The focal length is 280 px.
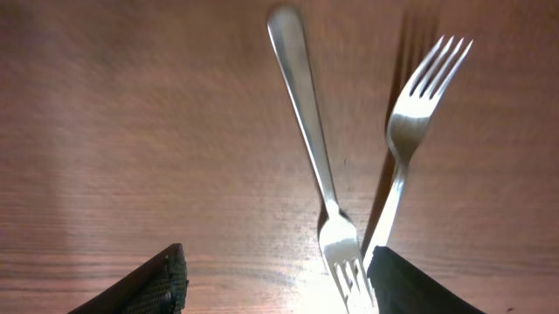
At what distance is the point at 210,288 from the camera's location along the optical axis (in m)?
0.192

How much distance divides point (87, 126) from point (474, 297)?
0.983 feet

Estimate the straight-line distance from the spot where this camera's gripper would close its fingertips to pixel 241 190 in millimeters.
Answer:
83

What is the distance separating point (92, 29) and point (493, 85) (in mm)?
229

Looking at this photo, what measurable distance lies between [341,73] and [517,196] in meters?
0.160

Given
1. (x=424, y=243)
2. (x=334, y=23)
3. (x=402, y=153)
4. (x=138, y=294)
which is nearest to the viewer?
(x=138, y=294)

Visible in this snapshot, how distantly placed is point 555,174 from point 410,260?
0.387 feet

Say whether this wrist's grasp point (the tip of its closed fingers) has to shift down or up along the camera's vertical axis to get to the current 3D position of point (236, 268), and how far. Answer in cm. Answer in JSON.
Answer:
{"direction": "down", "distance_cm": 4.1}

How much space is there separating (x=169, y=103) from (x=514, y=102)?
8.29 inches

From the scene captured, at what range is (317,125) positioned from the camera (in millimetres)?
167

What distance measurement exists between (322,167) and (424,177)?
0.232ft

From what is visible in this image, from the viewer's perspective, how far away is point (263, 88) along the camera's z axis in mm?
158

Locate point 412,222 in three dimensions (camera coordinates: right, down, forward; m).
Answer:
(0.094, 0.047, 0.196)

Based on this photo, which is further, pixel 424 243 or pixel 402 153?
pixel 424 243

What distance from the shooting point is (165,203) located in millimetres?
171

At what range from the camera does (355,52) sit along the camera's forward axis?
0.158 meters

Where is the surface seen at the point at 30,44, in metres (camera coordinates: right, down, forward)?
(-0.122, -0.055, 0.139)

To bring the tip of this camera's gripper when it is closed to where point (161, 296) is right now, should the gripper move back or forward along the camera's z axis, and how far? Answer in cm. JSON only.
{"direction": "back", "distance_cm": 1.7}

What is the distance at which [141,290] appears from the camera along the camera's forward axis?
66 millimetres

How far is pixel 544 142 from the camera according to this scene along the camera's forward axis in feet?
0.622

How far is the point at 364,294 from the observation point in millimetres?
209

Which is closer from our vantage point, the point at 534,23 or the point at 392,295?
the point at 392,295

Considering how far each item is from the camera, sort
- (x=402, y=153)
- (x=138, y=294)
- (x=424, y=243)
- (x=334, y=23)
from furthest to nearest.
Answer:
(x=424, y=243) → (x=402, y=153) → (x=334, y=23) → (x=138, y=294)

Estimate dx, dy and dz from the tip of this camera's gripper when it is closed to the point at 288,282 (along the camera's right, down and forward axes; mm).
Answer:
(8, 54, 103)

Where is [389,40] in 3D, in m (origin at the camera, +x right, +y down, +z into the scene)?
(0.063, -0.065, 0.158)

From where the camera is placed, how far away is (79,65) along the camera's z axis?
14.4 centimetres

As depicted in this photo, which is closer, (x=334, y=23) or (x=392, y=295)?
(x=392, y=295)
